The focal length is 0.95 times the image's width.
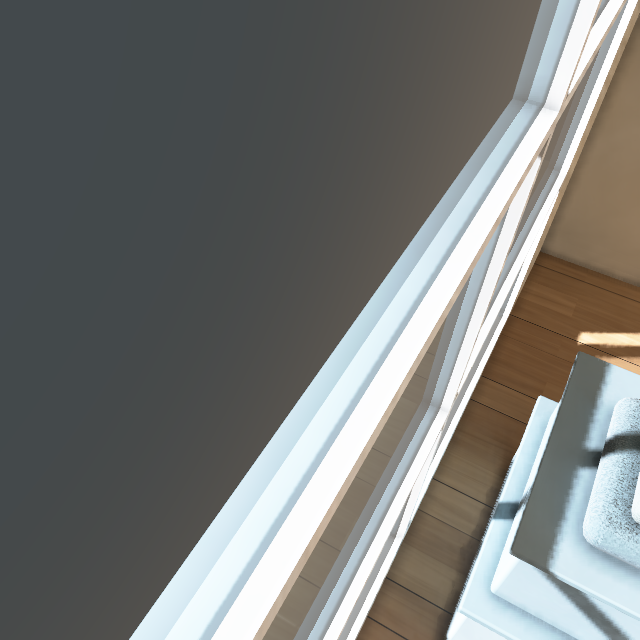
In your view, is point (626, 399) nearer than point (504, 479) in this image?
Yes

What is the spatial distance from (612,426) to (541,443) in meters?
0.35

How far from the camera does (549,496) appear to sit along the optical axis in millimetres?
1384

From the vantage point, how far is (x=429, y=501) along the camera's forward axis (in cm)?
207.8

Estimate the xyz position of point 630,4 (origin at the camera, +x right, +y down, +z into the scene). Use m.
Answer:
(0.772, -0.784, 1.521)

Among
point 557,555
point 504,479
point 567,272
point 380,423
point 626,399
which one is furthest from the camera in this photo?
point 567,272

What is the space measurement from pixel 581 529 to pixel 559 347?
1354mm

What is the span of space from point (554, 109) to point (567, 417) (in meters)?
0.97

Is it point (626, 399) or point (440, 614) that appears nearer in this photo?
point (626, 399)

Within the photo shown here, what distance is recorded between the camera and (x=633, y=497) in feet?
4.28

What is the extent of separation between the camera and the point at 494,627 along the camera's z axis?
1469 mm

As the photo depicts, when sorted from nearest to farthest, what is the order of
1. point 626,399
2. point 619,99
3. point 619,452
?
1. point 619,452
2. point 626,399
3. point 619,99

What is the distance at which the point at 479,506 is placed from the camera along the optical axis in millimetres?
2074

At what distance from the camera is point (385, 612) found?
183.2 cm

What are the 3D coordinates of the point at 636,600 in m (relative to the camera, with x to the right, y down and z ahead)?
(0.641, 0.568, 1.239)

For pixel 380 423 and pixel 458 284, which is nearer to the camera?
pixel 380 423

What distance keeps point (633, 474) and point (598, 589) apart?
0.26 metres

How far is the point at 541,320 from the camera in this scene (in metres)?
2.67

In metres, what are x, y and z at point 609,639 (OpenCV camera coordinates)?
(0.650, 0.717, 1.373)

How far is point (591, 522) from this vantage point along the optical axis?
50.42 inches

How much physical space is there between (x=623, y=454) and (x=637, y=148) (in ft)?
5.17

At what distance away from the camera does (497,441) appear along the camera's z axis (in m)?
2.25

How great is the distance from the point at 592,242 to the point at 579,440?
1.60 meters
